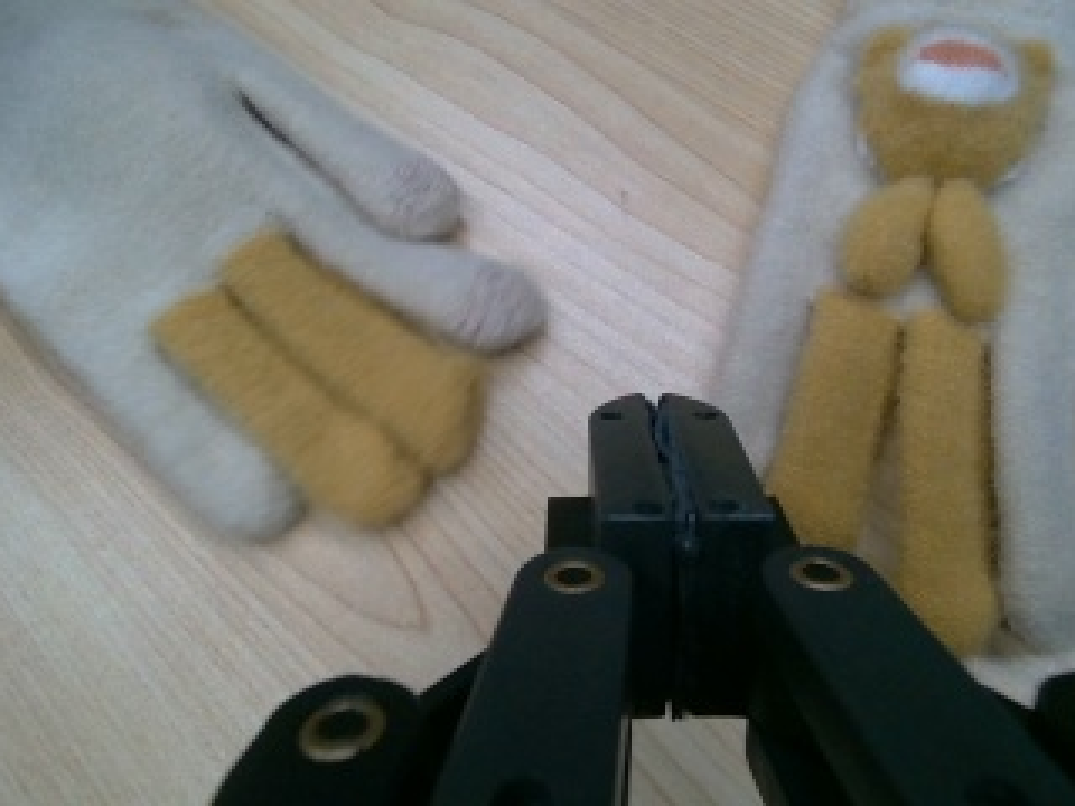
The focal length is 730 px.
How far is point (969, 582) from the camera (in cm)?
13.0
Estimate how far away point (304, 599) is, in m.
0.139
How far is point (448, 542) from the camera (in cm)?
14.4
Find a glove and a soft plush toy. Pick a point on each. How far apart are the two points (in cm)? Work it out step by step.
Glove: pixel (196, 223), depth: about 15.7 cm
Soft plush toy: pixel (979, 156), depth: about 15.3 cm
Gap across the image: about 16.8 cm
Depth gap = 15.7 - 15.3 = 0.4 cm
Total distance = sqrt(gap across the image^2 + depth gap^2) = sqrt(16.8^2 + 0.4^2) = 16.8 cm
